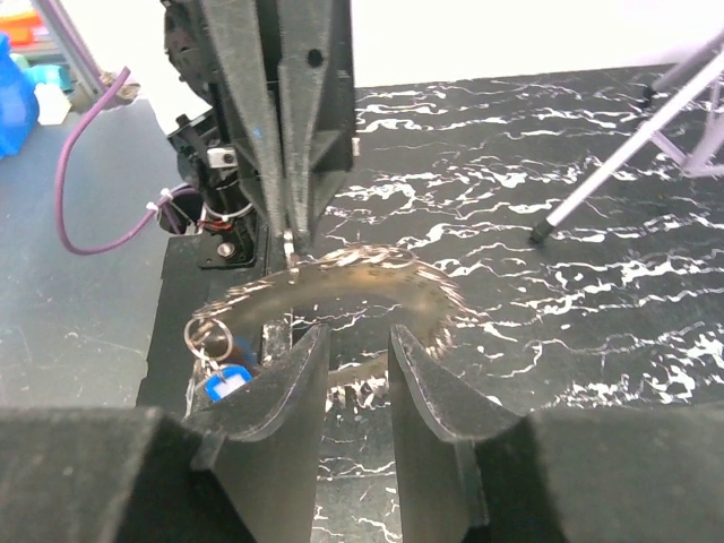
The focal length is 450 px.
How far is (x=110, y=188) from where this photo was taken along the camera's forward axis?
0.618 meters

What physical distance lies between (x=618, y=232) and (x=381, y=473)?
0.396 meters

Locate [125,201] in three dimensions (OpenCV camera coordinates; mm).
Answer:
(-324, -101, 601)

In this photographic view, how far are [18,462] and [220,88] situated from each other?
19.7 centimetres

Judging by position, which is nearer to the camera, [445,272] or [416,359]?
[416,359]

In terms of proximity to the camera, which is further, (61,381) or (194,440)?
(61,381)

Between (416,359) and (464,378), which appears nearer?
(416,359)

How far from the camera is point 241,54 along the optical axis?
0.179 metres

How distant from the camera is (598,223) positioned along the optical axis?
0.541 m

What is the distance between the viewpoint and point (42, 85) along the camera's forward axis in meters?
0.701

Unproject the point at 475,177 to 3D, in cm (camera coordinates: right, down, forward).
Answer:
(15.2, -13.3, 59.5)

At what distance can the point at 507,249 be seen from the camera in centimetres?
52.5

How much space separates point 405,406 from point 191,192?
1.899ft

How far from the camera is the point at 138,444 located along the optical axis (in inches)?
1.24

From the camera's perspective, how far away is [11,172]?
0.648 m

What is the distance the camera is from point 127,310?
50.2 cm

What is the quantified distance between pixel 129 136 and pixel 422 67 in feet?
1.580

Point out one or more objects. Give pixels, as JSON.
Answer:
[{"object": "blue-headed key", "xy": [227, 382]}]
